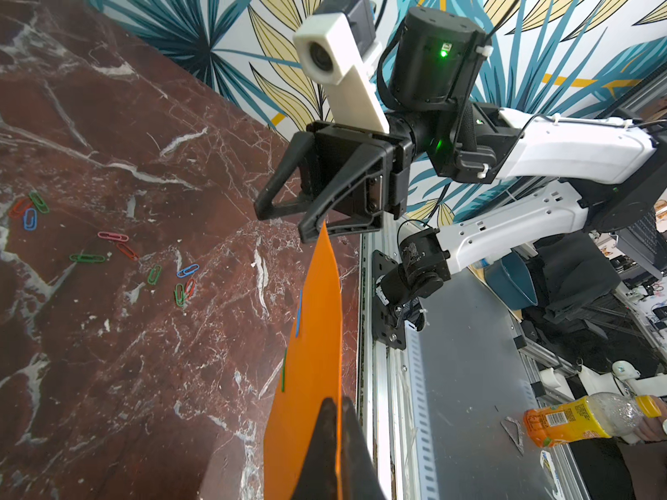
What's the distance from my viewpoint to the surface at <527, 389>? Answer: approx. 66.8 centimeters
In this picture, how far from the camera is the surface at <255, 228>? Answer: approx. 45.8 centimeters
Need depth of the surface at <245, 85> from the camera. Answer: approx. 62.4 centimeters
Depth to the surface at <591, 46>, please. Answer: approx. 51.7 centimeters
